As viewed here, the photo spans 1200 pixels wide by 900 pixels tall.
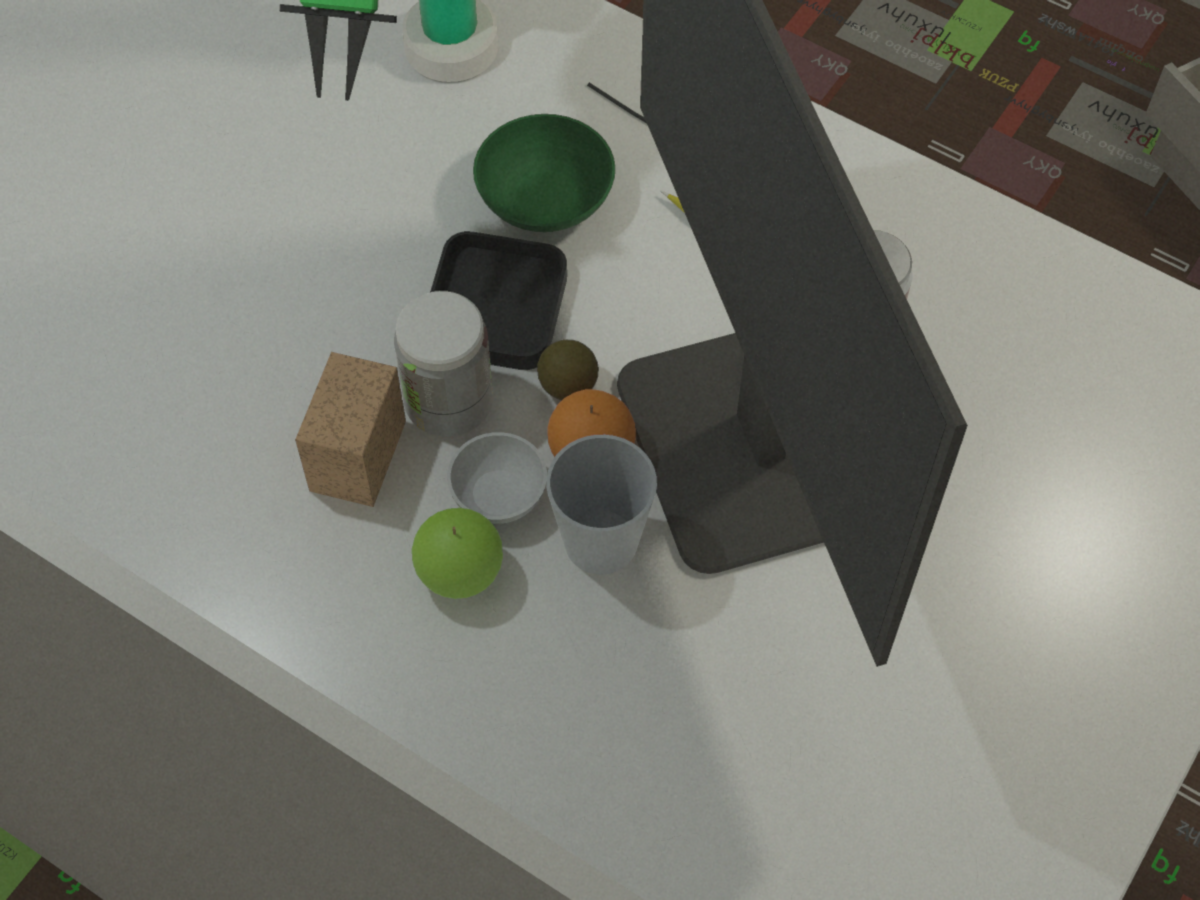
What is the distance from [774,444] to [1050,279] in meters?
0.34

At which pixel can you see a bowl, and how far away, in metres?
[544, 172], 1.775 metres

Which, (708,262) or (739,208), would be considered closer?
(739,208)

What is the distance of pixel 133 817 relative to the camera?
5.157ft

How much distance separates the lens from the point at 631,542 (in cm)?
152.0

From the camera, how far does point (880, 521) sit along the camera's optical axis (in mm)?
1266

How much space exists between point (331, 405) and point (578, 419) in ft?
0.68

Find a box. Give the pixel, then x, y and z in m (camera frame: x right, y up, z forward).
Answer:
(351, 429), at (-0.204, 0.017, 1.532)

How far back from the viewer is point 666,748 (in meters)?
1.49

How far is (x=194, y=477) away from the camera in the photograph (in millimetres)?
1612

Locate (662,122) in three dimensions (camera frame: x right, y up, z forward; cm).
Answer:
(5.3, 27.6, 157.1)

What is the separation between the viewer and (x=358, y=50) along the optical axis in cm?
144.7

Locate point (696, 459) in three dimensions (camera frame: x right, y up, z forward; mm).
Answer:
(83, -8, 1611)

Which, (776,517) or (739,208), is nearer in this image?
(739,208)

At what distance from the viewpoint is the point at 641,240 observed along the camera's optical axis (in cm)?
174.0

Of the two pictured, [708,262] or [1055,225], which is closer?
[708,262]

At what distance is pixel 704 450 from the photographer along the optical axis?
1.62 meters

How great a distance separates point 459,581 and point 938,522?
1.359 feet

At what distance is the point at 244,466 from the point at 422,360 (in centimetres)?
20.4
